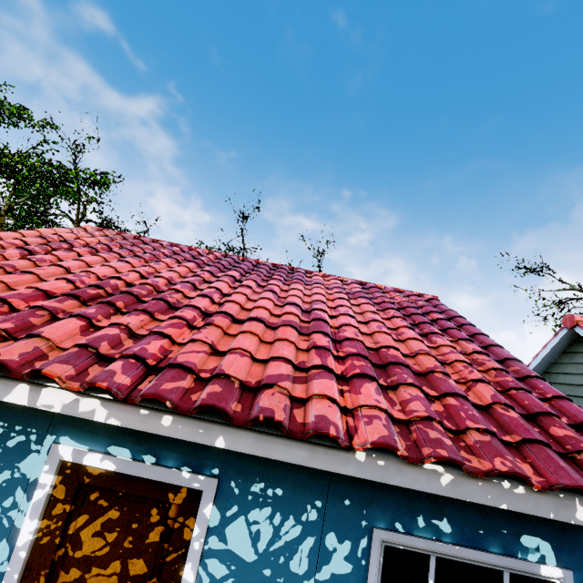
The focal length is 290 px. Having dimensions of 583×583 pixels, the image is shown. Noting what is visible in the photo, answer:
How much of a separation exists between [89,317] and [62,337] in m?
0.45

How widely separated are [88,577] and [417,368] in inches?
168

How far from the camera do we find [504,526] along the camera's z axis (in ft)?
9.80

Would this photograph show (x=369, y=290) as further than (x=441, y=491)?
Yes

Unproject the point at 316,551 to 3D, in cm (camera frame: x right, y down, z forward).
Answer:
(25, 258, 289)

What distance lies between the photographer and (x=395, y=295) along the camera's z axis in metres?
7.57

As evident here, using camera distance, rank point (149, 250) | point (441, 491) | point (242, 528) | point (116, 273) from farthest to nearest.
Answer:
point (149, 250) > point (116, 273) > point (242, 528) > point (441, 491)

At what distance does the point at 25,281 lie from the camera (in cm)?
428

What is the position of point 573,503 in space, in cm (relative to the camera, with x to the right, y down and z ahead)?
(241, 181, 249)

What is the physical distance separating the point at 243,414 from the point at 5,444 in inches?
103

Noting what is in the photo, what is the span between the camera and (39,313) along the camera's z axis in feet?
11.3

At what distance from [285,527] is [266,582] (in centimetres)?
49

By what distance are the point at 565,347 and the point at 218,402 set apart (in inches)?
339

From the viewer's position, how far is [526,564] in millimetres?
2891

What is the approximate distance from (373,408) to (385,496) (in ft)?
3.18

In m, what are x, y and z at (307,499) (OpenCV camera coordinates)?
(0.16, 2.14, 2.99)

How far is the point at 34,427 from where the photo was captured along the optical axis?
3.07m

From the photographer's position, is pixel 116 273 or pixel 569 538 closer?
pixel 569 538

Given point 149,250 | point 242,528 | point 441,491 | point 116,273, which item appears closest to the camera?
point 441,491

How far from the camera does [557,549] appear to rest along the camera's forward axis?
2.95 meters

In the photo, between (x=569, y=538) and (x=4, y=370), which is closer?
(x=4, y=370)

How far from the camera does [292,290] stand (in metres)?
6.24

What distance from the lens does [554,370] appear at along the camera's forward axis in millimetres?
7305
